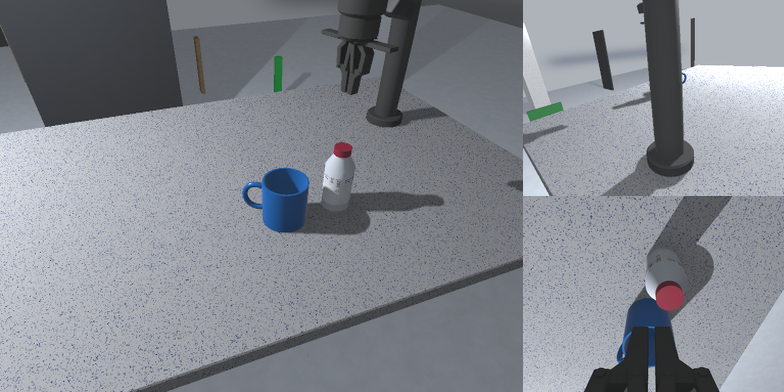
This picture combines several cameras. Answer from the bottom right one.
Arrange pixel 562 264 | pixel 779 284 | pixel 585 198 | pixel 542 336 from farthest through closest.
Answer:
pixel 542 336 > pixel 779 284 > pixel 562 264 > pixel 585 198

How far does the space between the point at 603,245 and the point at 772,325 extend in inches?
55.80

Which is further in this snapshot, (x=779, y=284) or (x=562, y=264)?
(x=779, y=284)

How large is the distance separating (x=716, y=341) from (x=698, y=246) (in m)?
0.201

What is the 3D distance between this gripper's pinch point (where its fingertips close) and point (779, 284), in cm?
31.5

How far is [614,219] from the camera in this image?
28.4 centimetres

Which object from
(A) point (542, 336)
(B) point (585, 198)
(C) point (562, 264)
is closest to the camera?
(B) point (585, 198)

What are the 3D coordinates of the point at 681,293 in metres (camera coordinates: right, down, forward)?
(0.029, -0.001, 0.204)

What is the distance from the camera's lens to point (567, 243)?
0.298 metres

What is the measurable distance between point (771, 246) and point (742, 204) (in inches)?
3.34

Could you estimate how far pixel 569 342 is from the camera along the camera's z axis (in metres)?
0.384

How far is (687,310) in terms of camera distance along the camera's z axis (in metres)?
0.360

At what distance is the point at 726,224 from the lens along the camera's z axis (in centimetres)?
29.3

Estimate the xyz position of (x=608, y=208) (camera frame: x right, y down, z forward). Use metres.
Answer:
(-0.064, -0.121, 0.278)

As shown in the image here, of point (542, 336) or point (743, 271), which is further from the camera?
point (542, 336)

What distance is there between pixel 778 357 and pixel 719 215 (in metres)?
1.596

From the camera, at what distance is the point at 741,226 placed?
295 millimetres

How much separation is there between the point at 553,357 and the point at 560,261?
0.686ft

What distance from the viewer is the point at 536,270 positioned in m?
0.315

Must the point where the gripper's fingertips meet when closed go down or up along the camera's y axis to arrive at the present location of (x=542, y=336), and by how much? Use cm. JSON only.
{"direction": "down", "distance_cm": 5.4}

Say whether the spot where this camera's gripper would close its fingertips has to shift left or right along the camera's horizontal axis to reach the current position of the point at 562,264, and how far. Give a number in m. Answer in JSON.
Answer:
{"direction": "left", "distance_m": 0.145}

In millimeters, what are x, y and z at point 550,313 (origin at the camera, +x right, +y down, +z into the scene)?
(-185, 36, 352)

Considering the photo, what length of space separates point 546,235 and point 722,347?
0.378 metres

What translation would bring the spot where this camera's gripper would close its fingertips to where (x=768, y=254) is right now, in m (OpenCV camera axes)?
(0.187, -0.091, 0.194)

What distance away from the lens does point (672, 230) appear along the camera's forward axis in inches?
11.59

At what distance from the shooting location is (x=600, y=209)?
0.278 m
